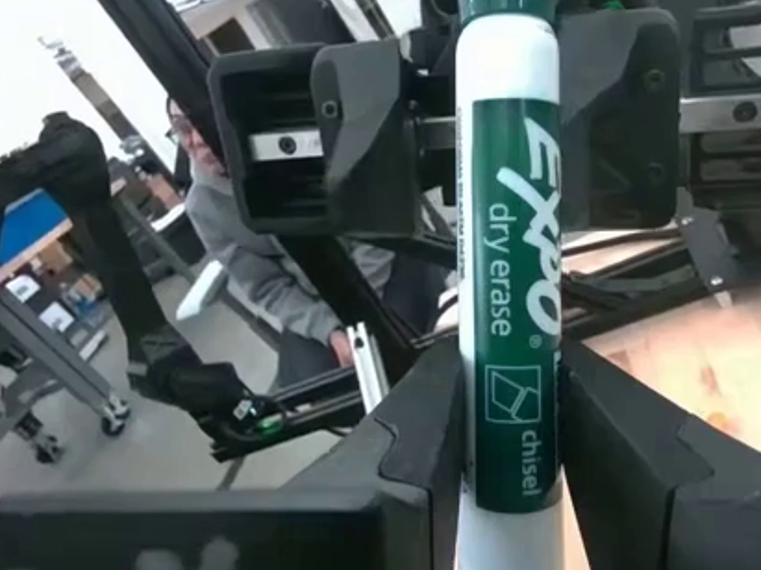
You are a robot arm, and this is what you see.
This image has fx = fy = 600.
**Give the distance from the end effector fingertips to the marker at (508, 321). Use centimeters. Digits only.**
2.1

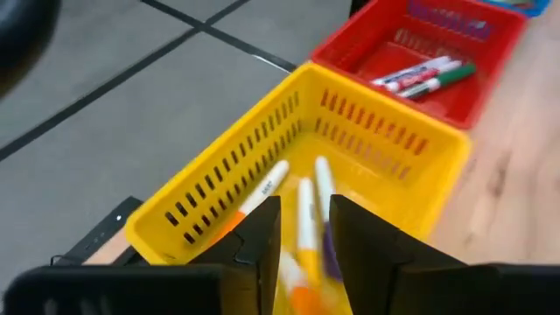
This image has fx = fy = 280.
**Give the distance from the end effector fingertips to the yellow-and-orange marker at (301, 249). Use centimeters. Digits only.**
6.7

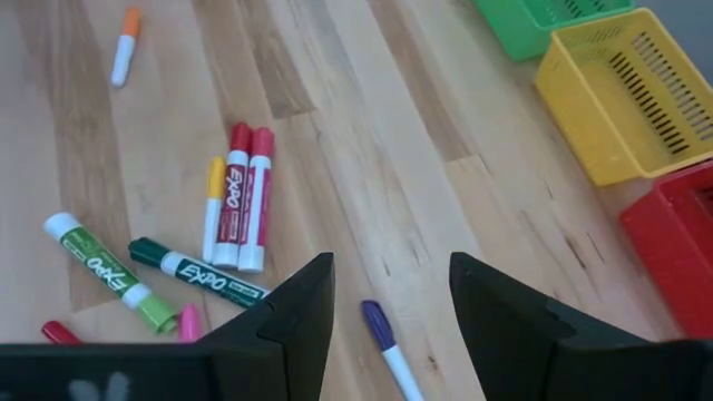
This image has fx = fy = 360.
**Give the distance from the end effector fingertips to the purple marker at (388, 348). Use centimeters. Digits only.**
17.4

